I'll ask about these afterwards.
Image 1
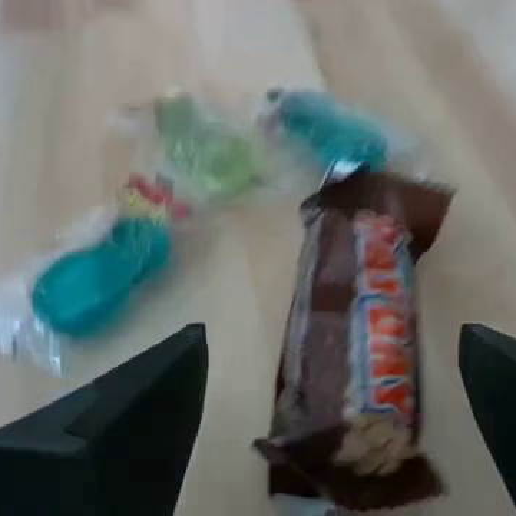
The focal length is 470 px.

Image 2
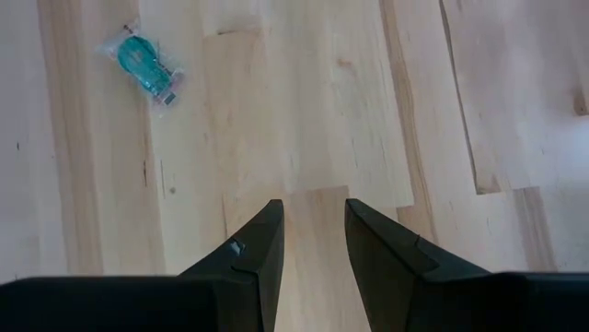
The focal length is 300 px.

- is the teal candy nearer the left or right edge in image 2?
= left
